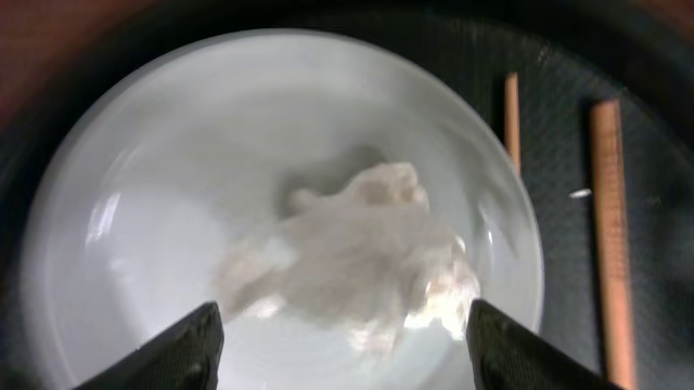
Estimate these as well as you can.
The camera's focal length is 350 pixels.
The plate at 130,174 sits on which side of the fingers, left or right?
left
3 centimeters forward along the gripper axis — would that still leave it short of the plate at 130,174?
Yes.
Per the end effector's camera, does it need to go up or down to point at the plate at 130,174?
up
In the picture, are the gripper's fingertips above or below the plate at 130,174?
Below.
